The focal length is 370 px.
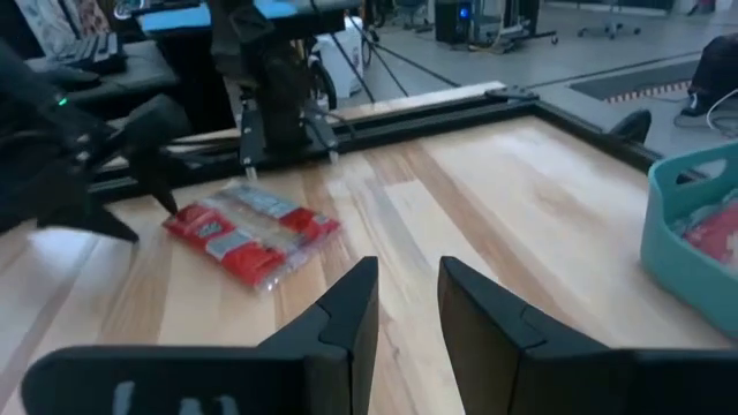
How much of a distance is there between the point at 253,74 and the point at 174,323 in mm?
274

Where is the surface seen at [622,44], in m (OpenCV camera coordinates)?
(2.611, -1.741, 3.884)

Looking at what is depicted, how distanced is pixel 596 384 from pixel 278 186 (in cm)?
43.7

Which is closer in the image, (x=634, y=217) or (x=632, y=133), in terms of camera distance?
(x=634, y=217)

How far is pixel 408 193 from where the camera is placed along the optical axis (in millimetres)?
414

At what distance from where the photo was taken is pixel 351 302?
0.075m

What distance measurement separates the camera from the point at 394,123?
54.3cm

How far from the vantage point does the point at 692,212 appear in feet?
0.943

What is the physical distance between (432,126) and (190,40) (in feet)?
1.692

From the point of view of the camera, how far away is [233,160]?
1.558ft

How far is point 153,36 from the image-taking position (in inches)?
27.31

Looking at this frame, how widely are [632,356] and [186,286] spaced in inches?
13.62

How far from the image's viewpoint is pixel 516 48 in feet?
13.434

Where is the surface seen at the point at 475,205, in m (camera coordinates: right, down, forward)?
(0.103, -0.004, 0.381)

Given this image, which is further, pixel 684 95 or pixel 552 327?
pixel 684 95

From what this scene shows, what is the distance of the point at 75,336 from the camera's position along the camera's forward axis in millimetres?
286

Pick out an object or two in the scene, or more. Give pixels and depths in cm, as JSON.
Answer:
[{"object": "basket", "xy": [692, 231], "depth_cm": 26.7}]

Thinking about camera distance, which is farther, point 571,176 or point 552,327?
point 571,176
